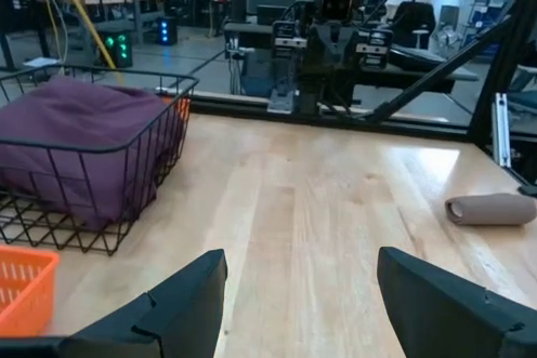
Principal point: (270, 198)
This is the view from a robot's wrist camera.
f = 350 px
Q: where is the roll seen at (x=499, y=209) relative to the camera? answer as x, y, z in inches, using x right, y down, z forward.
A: (11.3, 0.6, 17.2)
